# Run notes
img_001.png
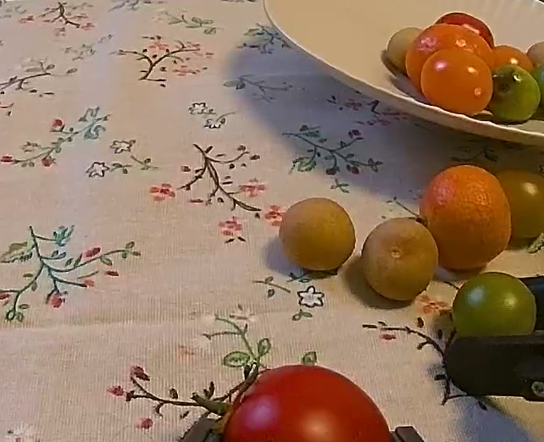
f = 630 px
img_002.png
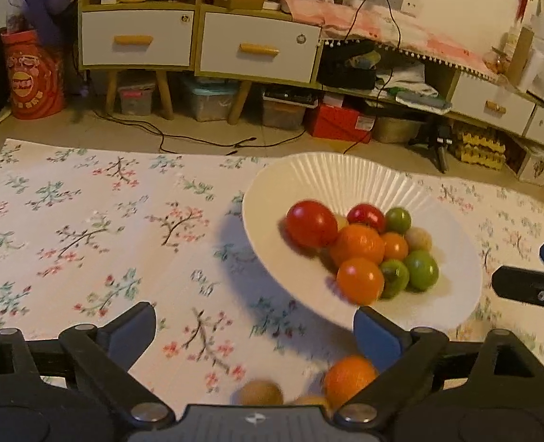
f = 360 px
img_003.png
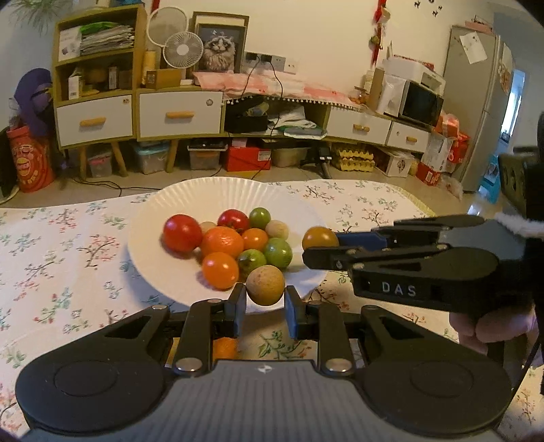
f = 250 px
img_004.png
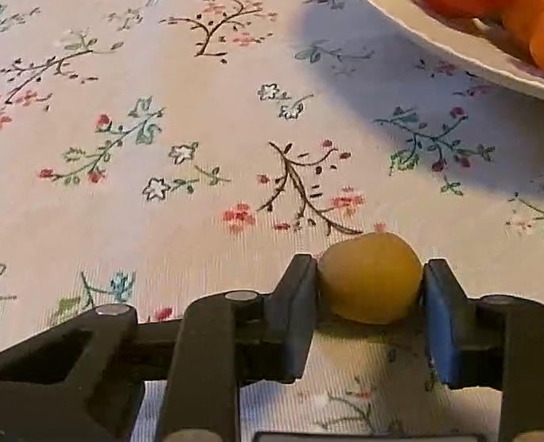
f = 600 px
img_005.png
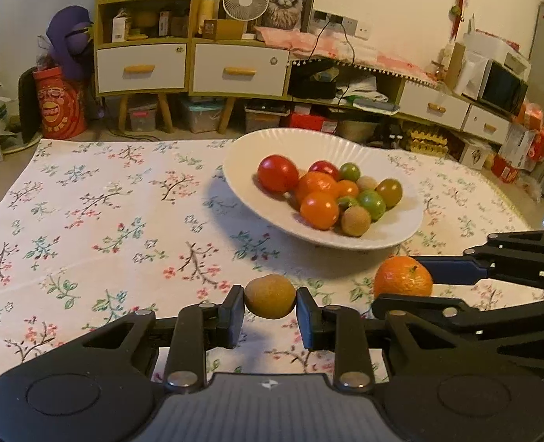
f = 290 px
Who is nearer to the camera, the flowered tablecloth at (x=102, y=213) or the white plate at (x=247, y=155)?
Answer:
the flowered tablecloth
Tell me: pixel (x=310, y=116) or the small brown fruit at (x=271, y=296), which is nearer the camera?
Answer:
the small brown fruit at (x=271, y=296)
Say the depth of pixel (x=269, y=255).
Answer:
24 centimetres
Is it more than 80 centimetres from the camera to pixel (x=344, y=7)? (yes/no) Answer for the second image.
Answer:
yes
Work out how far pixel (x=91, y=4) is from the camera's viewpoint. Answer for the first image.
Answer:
40 centimetres
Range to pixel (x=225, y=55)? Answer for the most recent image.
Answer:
95 centimetres
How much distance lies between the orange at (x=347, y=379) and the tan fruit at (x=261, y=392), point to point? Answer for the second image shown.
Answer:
5 centimetres
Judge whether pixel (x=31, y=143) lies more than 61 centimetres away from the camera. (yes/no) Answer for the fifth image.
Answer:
yes
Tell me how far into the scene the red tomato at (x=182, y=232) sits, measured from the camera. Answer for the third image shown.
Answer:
23 centimetres
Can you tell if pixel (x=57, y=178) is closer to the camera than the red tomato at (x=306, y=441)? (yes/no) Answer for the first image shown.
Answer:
no
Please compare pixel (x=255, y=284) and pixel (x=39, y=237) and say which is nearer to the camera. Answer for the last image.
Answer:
pixel (x=255, y=284)
